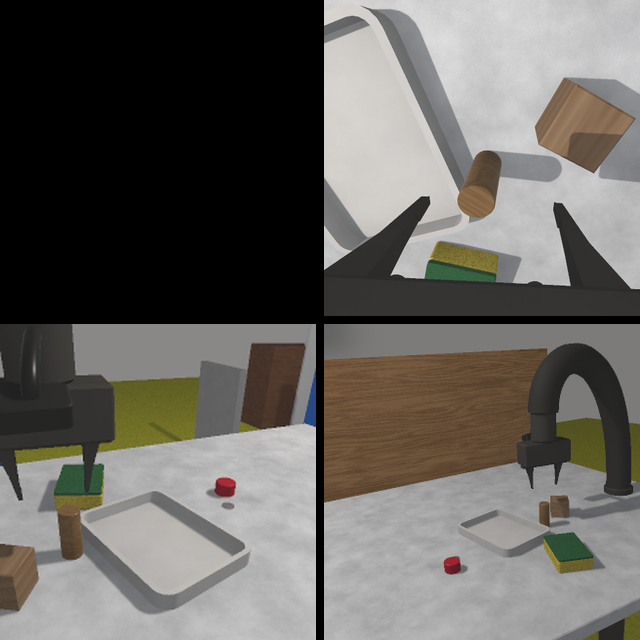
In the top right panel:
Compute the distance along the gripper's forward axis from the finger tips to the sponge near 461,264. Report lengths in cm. 7.9 cm
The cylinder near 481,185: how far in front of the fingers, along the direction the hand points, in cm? 3.8 cm
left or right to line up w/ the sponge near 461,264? left
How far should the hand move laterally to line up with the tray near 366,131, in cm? left 12.8 cm
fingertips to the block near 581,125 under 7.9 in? yes
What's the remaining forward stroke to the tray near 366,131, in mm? 101 mm
